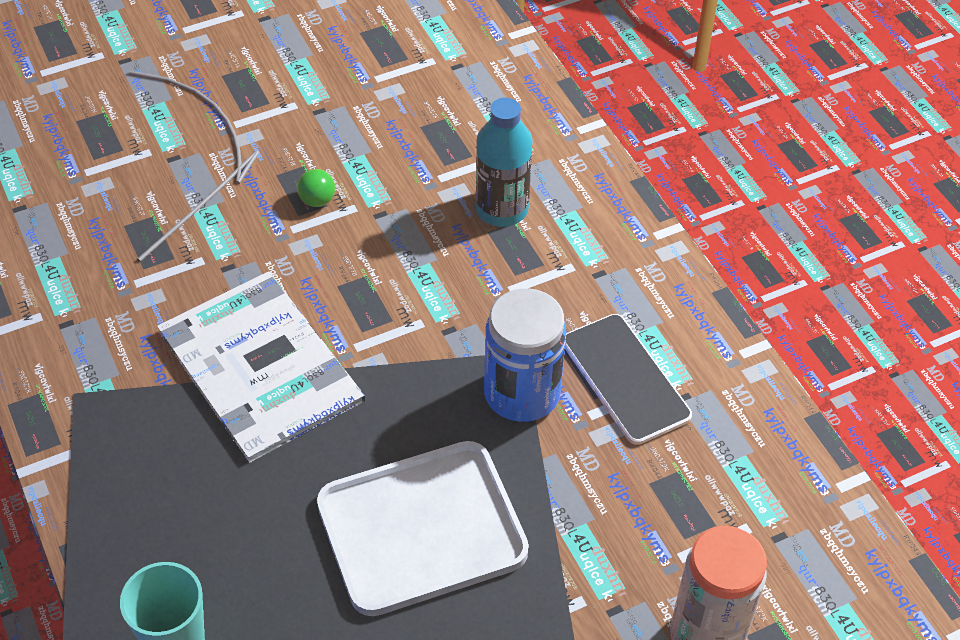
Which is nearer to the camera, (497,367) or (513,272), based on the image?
(497,367)

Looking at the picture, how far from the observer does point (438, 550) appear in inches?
54.10

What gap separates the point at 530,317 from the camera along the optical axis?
4.550 ft

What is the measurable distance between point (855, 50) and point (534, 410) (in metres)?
1.957

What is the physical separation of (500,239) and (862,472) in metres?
0.439

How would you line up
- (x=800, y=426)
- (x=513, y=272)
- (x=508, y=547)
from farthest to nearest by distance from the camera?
(x=513, y=272), (x=800, y=426), (x=508, y=547)

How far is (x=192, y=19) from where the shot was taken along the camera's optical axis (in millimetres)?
1808

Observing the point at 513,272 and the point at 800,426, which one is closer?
the point at 800,426

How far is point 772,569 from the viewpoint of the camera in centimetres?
137.2

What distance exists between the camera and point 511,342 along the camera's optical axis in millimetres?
1370

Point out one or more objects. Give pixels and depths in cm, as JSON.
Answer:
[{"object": "ball", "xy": [316, 188], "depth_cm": 160.0}, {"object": "bottle", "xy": [503, 166], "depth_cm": 154.4}]

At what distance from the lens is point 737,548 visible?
1228 mm

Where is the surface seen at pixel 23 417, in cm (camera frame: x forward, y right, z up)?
(146.2, -43.4, -9.3)

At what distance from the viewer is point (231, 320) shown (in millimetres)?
1521

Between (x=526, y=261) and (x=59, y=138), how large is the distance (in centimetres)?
53.7

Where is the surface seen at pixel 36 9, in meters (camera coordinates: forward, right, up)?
(1.815, -0.523, 0.366)

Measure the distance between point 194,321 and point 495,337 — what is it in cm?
32.7

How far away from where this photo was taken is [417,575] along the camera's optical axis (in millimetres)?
1359
